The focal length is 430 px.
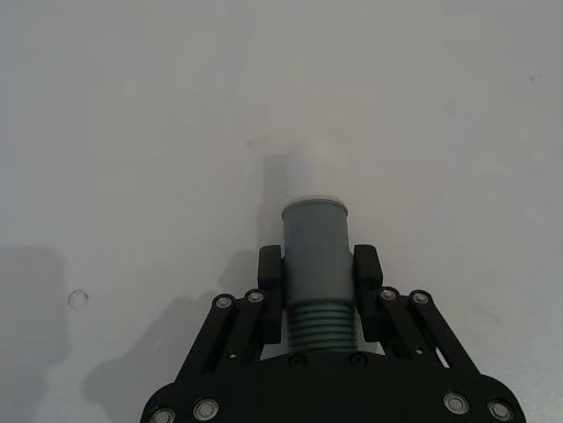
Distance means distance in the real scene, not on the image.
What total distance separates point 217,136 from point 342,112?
52mm

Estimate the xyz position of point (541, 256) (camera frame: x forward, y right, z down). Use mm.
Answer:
(155, 97, 17)

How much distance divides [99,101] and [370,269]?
0.424 ft

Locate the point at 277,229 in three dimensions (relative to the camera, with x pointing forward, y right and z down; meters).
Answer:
(0.167, -0.001, 0.007)

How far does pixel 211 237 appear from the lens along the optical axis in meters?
0.165

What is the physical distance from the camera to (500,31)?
195 mm

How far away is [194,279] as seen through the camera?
0.159 metres

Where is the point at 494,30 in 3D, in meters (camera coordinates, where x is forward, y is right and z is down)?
(0.195, 0.099, -0.085)

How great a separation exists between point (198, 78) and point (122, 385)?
12.2 cm

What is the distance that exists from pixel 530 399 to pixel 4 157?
0.211 m

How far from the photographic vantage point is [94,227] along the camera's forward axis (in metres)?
0.164

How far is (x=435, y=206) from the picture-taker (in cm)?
15.9

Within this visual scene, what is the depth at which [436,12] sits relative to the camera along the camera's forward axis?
0.195 meters

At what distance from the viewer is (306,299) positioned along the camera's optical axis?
0.147m

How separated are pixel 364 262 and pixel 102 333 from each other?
0.311ft

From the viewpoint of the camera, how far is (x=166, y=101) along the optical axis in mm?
182

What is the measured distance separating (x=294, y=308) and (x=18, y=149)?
12.6cm

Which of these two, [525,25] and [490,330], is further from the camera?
[525,25]

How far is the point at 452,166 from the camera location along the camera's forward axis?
0.543 feet
